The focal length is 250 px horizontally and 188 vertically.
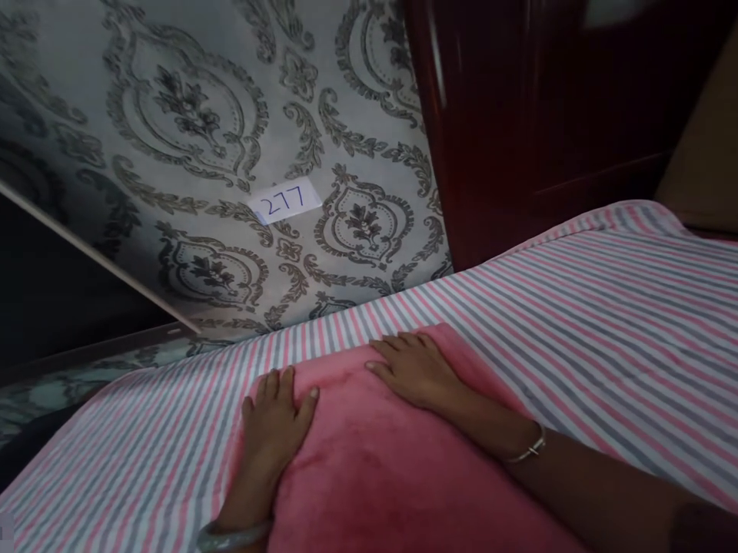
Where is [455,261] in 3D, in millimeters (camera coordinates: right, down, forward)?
(219, -49, 652)

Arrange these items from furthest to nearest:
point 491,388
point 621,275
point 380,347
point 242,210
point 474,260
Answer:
point 474,260
point 621,275
point 242,210
point 380,347
point 491,388

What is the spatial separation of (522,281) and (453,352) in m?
0.300

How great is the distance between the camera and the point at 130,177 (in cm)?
37.5

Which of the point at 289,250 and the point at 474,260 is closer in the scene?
the point at 289,250

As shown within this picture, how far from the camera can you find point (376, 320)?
1.781 feet

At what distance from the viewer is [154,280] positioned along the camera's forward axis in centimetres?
48.9

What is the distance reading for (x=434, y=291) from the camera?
58.6cm

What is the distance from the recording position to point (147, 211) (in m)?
0.411

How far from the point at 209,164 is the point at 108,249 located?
0.959ft

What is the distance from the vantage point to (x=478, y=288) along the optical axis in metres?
0.557

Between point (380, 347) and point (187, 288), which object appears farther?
point (187, 288)

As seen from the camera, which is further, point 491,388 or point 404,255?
point 404,255

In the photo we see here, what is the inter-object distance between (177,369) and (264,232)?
1.634ft

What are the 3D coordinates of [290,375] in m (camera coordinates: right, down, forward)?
(-0.131, 0.215, 0.398)

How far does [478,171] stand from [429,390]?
0.491 m

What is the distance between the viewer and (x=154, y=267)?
1.551 ft

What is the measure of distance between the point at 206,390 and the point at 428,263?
0.617 metres

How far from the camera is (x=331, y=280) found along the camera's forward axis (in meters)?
0.595

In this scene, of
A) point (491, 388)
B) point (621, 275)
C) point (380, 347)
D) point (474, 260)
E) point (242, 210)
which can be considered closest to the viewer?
point (491, 388)

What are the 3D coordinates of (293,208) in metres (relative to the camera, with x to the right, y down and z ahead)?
(-0.148, -0.172, 0.470)

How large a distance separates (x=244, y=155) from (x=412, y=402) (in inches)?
21.41

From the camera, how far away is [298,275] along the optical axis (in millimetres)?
566
